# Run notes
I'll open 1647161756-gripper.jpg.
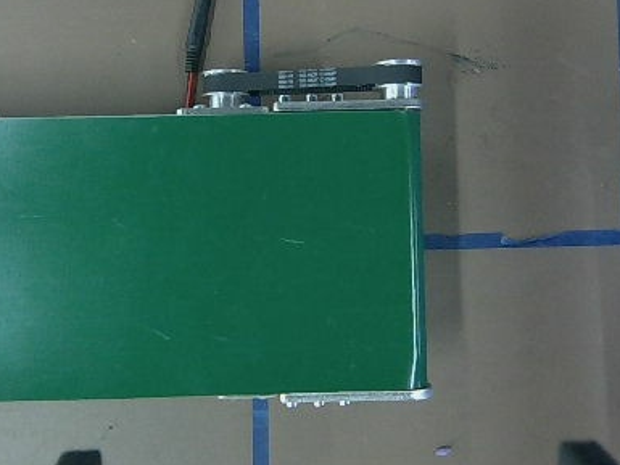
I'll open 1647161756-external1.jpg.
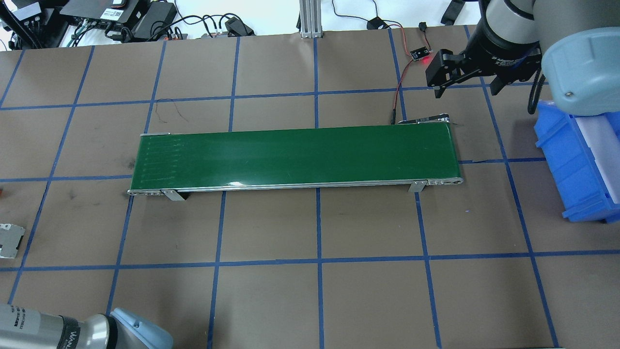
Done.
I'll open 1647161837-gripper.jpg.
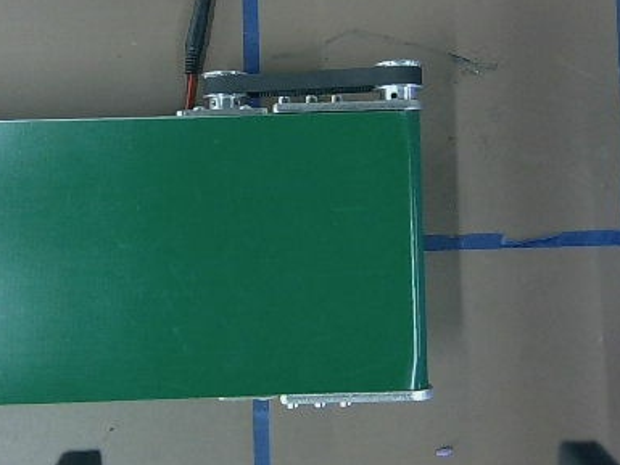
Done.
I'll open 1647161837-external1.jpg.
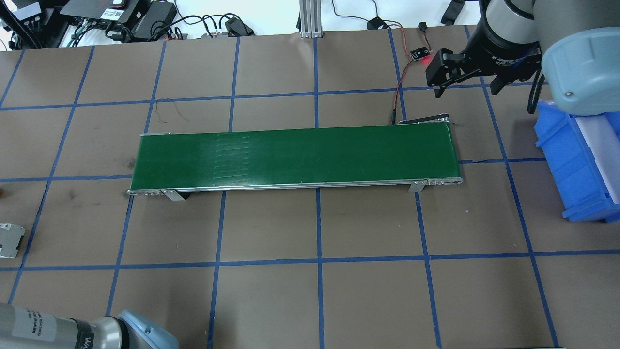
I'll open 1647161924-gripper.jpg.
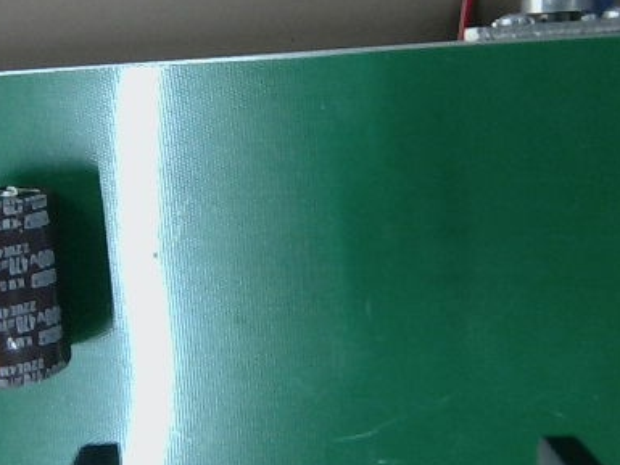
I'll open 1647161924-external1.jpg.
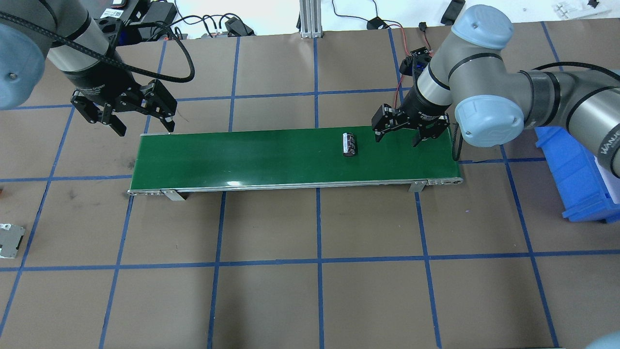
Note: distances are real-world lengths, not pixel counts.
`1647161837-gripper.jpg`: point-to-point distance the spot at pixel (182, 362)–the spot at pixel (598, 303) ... 0.266 meters
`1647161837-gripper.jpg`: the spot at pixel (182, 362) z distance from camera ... 0.399 meters
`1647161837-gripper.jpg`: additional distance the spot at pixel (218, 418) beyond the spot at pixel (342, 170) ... 0.070 meters
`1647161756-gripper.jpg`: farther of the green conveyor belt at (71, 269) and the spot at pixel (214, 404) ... the spot at pixel (214, 404)
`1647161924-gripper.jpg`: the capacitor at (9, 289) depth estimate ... 0.208 meters
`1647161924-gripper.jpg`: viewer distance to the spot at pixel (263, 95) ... 0.198 meters
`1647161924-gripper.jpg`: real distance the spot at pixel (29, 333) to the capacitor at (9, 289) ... 0.015 meters
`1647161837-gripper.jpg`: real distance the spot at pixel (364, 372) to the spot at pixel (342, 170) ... 0.108 meters
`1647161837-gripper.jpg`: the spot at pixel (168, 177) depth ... 0.395 meters
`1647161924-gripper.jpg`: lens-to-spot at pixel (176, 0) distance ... 0.263 meters
